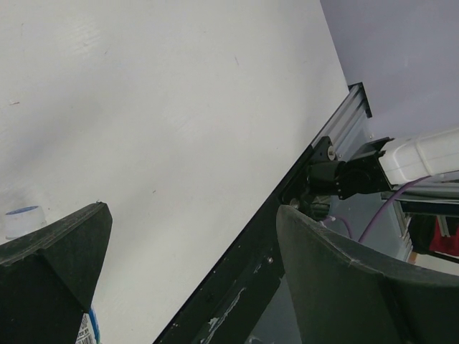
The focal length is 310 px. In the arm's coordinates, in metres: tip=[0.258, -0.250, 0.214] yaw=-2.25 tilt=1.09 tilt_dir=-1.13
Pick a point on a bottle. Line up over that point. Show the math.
Bottle: at (26, 218)
Where the gripper would land: (67, 197)
Offset right in the image ≈ -0.044 m
Offset up in the image ≈ -0.015 m
Image right, in the arm's axes = (cos(yaw), sin(yaw)) = (cos(-2.25), sin(-2.25)) = (-0.628, -0.778)
Image up, in the arm's axes = (-sin(yaw), cos(yaw)) = (0.778, -0.628)
Move = offset right × image right + offset up × image up = -0.044 × (-0.628, -0.778) + (-0.015) × (0.778, -0.628) = (0.016, 0.044) m
Target = tip + move = (0.258, -0.250) + (0.016, 0.044) = (0.274, -0.206) m
Length of the move = √(0.016² + 0.044²) = 0.047 m
Lined up before moving (within 0.02 m)? 0.047 ≥ 0.02, so no
